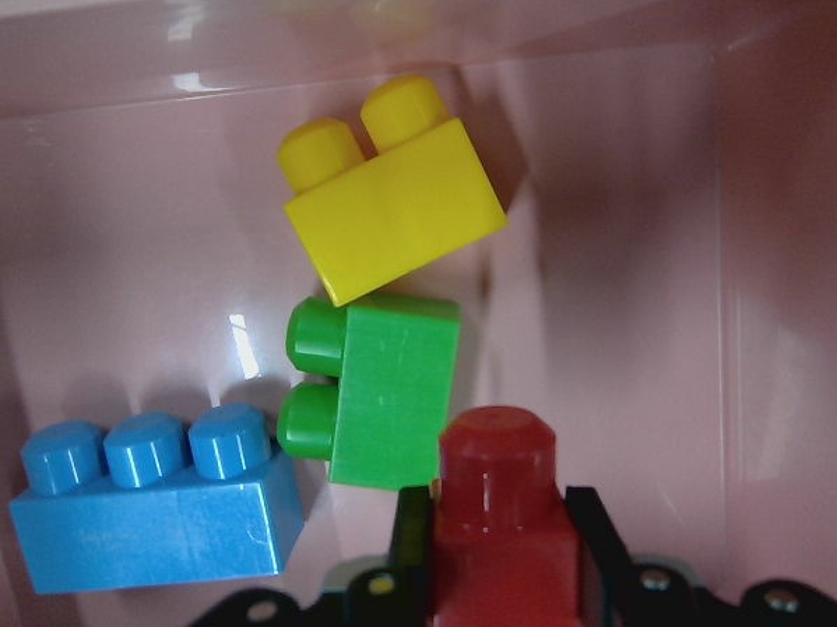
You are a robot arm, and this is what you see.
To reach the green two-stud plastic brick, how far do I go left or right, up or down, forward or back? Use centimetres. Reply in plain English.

To get to the green two-stud plastic brick: 3.2 cm left, 3.5 cm up and 5.4 cm forward.

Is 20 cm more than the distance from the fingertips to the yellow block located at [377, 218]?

yes

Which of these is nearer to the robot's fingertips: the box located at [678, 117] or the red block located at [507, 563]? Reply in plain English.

The red block is nearer.

